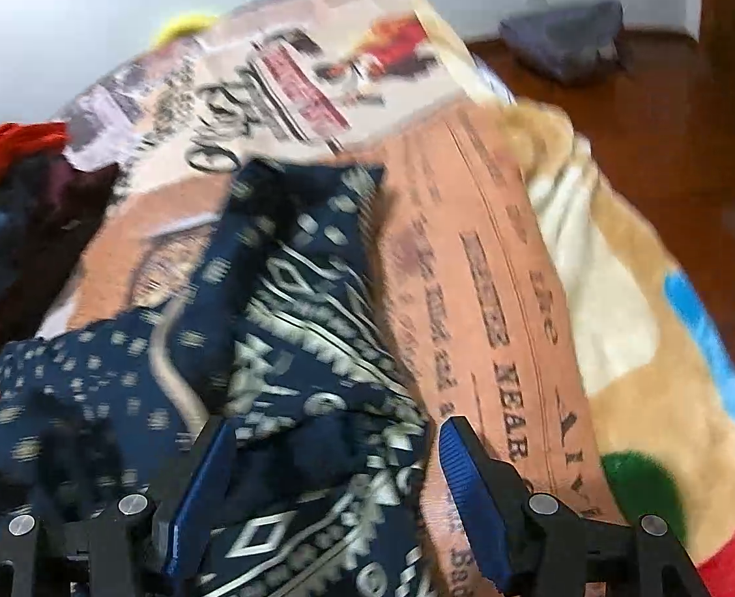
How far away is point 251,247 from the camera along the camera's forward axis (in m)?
0.185

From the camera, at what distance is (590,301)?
18.5 cm

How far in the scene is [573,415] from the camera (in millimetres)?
140

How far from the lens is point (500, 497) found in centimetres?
7.4

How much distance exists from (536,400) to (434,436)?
0.041 meters

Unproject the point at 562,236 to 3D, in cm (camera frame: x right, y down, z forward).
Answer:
(11.0, -3.6, 20.7)

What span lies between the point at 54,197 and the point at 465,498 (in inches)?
17.72

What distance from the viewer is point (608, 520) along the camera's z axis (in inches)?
4.37

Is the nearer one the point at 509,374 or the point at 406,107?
the point at 509,374

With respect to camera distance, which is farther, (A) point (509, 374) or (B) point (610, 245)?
(B) point (610, 245)

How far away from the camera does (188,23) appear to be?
1034 millimetres

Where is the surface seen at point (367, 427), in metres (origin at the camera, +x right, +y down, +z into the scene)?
(0.000, 0.042, 0.126)

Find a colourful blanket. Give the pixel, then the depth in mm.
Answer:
[640, 351], 162 mm

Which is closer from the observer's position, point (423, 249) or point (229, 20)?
point (423, 249)

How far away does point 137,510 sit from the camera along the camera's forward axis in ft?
0.202

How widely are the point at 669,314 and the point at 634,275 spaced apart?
31 mm

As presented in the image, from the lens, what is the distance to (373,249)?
0.682 ft

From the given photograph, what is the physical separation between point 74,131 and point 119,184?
0.297 metres

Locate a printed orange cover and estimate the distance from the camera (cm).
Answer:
(483, 286), 17.0 cm
